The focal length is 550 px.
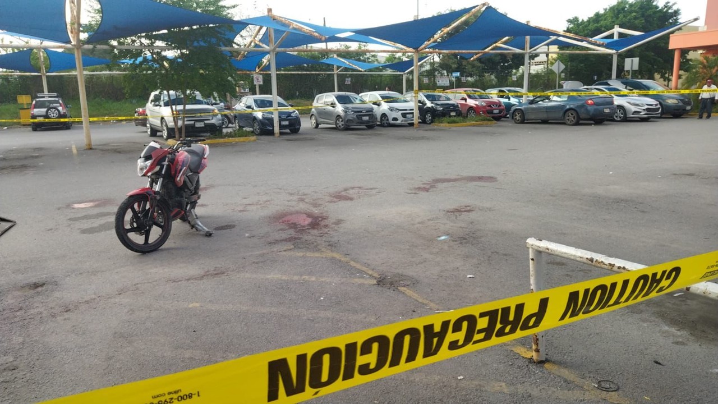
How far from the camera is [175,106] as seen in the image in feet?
61.2

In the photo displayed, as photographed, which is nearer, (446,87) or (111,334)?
(111,334)

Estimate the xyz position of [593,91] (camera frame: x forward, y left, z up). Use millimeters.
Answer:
(23562, -10105, 4745)

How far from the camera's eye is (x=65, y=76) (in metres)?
39.1

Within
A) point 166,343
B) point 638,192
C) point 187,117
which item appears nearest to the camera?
point 166,343

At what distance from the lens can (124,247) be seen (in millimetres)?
6535

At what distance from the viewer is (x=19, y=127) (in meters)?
31.3

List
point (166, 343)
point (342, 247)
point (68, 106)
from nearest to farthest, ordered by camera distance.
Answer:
1. point (166, 343)
2. point (342, 247)
3. point (68, 106)

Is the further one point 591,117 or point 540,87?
point 540,87

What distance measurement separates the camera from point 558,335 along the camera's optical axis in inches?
156

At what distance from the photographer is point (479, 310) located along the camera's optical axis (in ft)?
7.45

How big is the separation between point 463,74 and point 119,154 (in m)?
34.4

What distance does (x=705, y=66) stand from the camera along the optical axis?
30328mm

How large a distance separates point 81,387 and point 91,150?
15.5m

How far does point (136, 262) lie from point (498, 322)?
466 cm

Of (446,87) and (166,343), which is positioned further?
(446,87)

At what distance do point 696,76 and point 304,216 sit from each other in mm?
31364

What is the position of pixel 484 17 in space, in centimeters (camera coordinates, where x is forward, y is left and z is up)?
(1861, -426, 628)

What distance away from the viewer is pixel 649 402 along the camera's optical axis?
10.2ft

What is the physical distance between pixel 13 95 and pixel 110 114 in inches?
285

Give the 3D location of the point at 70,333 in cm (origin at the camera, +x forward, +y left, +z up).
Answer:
(419, 221, -101)

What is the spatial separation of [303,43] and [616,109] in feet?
44.8

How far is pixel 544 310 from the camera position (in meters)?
2.50
